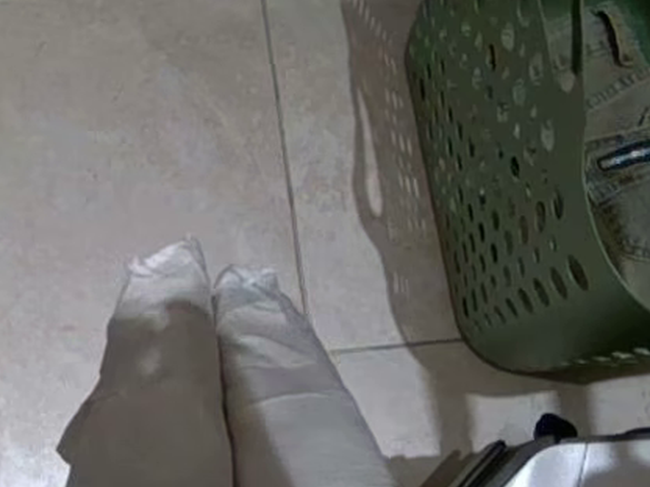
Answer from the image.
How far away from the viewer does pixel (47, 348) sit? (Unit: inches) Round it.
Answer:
31 in
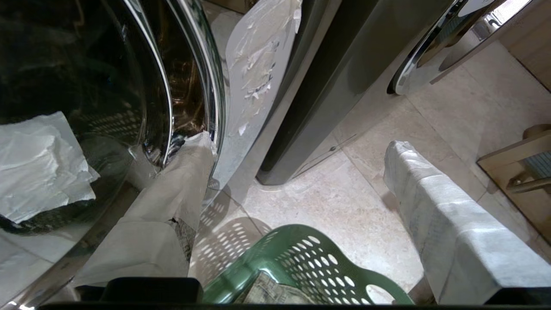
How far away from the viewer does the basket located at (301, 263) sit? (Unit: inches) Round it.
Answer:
20 in
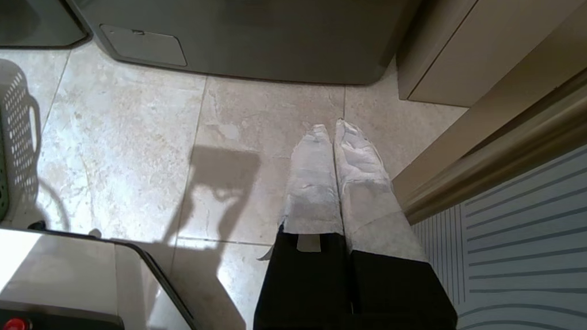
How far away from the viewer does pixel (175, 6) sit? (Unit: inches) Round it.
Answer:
26 in
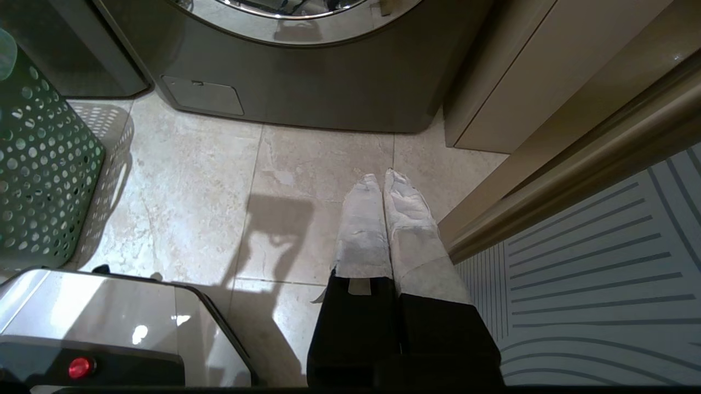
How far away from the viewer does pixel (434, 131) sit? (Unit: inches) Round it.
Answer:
36 in
